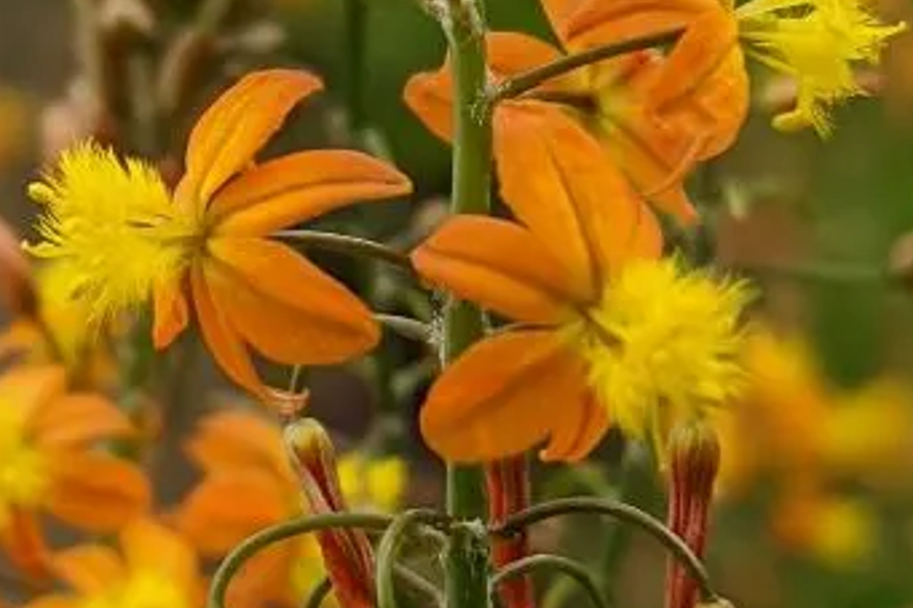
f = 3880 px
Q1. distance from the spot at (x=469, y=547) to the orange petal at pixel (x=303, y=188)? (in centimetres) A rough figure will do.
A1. 2 centimetres

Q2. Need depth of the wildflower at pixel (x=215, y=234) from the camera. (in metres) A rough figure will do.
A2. 0.20 metres

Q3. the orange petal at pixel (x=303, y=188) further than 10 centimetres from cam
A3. yes

